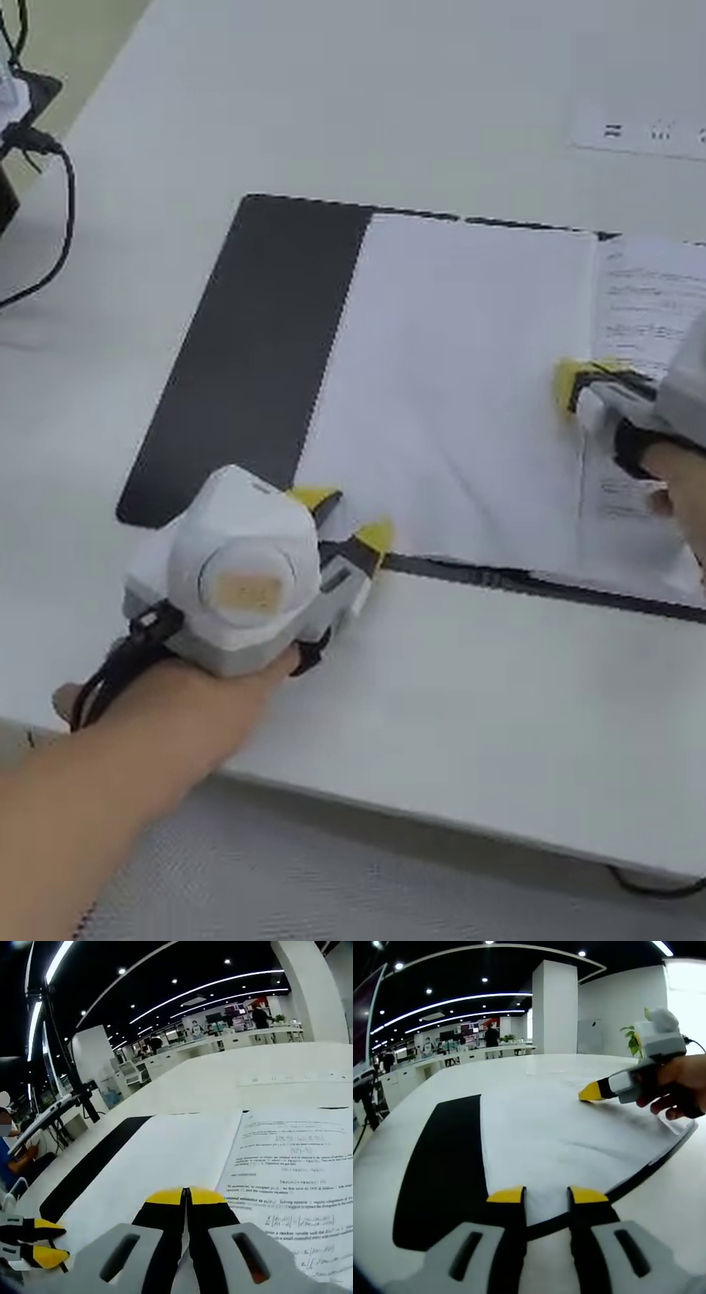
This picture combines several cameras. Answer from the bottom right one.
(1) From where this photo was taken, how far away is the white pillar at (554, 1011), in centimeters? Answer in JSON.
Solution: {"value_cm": 230.8}
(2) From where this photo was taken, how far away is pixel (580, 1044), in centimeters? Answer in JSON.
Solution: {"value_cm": 329.2}
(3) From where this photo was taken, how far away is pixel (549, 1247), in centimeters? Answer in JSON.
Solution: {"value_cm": 7.8}
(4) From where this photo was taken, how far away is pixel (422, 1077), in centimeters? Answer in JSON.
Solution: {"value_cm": 210.7}
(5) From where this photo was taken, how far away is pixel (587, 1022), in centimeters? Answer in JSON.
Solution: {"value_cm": 282.7}
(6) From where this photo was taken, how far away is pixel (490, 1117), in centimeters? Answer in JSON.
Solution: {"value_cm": 24.2}
